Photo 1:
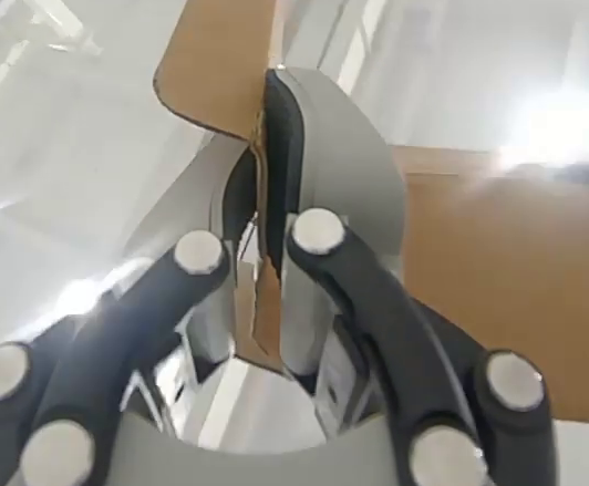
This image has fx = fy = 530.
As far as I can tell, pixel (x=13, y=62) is 457 cm from the camera.
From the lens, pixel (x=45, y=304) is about 435 cm away.
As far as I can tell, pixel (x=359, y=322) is 8 cm from the camera.
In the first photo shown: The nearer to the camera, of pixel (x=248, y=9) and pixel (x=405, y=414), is pixel (x=405, y=414).
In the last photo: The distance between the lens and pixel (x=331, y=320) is 8 cm.
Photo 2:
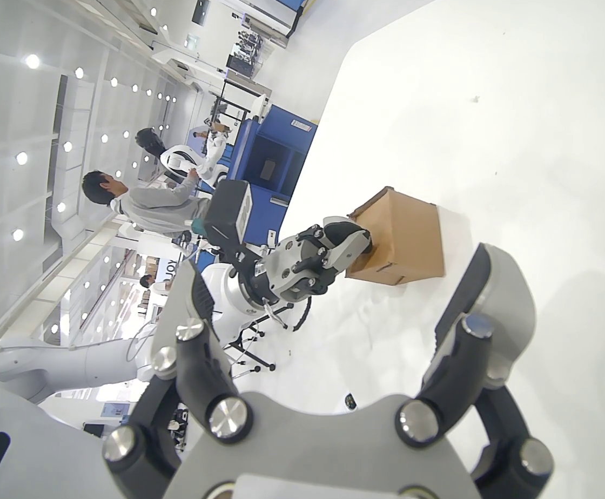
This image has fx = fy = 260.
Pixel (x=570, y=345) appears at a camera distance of 16 cm.
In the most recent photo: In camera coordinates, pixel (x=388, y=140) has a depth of 41 cm.
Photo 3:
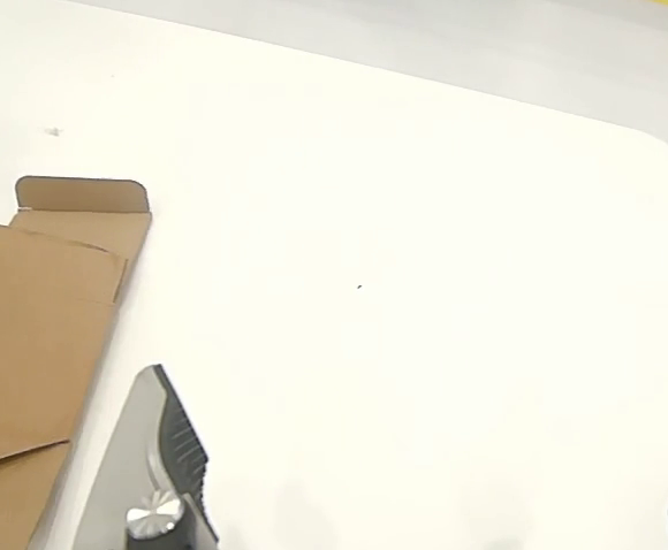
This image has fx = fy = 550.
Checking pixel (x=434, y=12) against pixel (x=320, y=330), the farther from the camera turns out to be pixel (x=434, y=12).
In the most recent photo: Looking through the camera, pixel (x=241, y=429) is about 27 cm away.
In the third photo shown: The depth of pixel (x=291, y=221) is 37 cm.
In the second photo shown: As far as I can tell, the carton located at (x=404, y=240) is 26 cm from the camera.
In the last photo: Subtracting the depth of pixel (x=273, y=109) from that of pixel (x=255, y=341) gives -15 cm.
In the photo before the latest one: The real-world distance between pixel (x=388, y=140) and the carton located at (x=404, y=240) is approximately 23 cm.
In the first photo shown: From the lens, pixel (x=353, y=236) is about 9 cm away.
